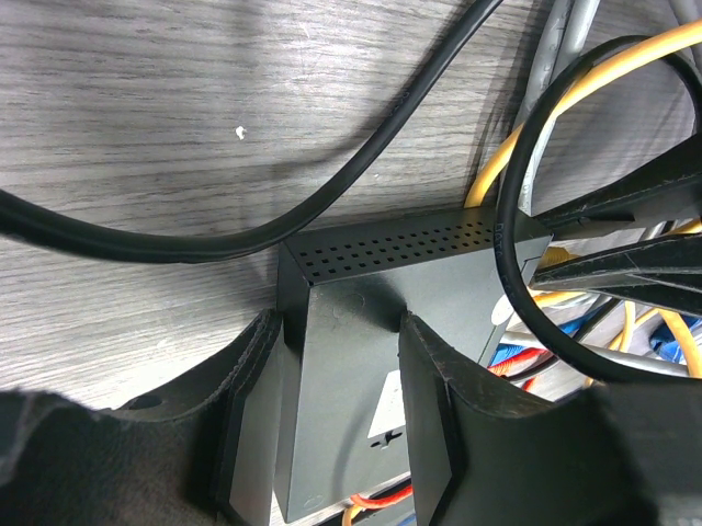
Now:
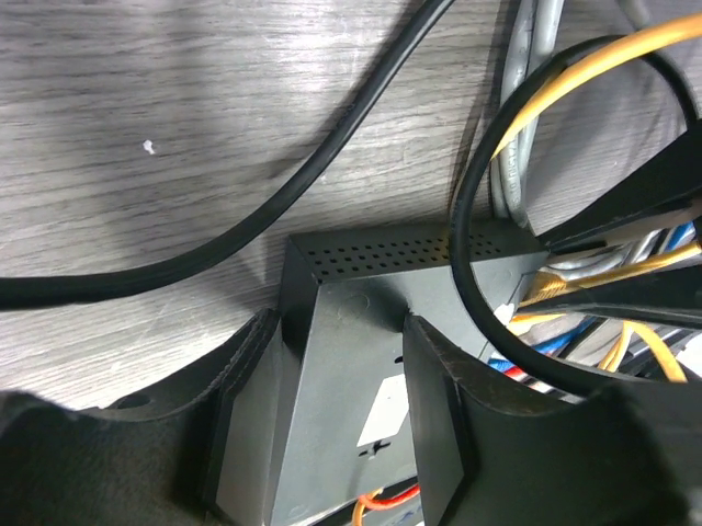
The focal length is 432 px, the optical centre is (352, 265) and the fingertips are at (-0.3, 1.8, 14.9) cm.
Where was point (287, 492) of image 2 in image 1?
[301, 485]
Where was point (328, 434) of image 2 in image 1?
[336, 429]
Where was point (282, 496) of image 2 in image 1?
[296, 489]
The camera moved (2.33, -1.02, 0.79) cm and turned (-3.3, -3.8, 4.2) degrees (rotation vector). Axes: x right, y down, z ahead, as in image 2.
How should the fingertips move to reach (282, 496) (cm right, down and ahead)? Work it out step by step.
In image 1: (296, 489)
Lens distortion: small
Corrected for the turn = (296, 489) rotated by (3.3, 3.8, -4.2) degrees = (341, 460)
Disparity in x = 341 - 282 = 59 px
Pixels from centre = 341 - 352 = -11 px
Depth = (focal length * move right - pixels from centre * move ahead) / disparity = (432 * 2.33 - (-11) * 0.79) / 59 = (1006.56 - (-8.69)) / 59 = 1015.25 / 59 = 17.2 cm
Right of the camera = (x - centre x) * depth / focal length = (282 - 352) * 17.2 / 432 = -2.8 cm
Down from the camera = (y - centre y) * depth / focal length = (496 - 265) * 17.2 / 432 = 9.2 cm
From the fingertips = (right, down, depth) - fingertips = (-2.8, 9.2, 17.2) - (-0.3, 1.8, 14.9) = (-2.5, 7.4, 2.3) cm
Between the fingers? no
